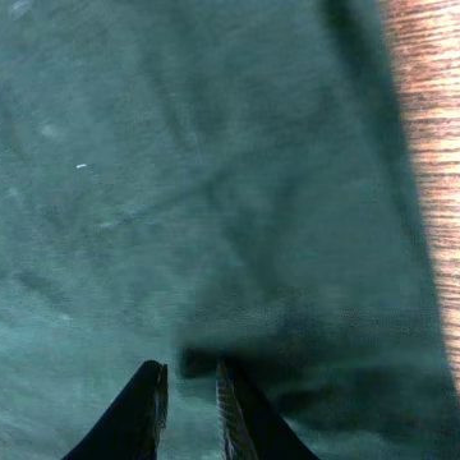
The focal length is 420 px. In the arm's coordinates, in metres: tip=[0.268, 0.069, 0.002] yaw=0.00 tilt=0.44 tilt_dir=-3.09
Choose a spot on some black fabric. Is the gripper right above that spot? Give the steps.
Black fabric: pixel (100, 179)
Spot straight below the gripper: (214, 343)
Offset right in the image ≈ -0.032 m
Offset up in the image ≈ 0.039 m
Image right, in the arm's axes = (cos(yaw), sin(yaw)) = (cos(0.00), sin(0.00)) = (1.000, 0.000)
Image up, in the arm's axes = (-sin(yaw), cos(yaw)) = (0.000, 1.000)
Move = offset right × image right + offset up × image up = -0.032 × (1.000, 0.000) + 0.039 × (0.000, 1.000) = (-0.032, 0.039) m
New position = tip + move = (0.268, 0.069) + (-0.032, 0.039) = (0.236, 0.108) m
Distance to move = √((-0.032)² + 0.039²) = 0.050 m
Lined up (within 0.02 m)? 0.050 ≥ 0.02, so no
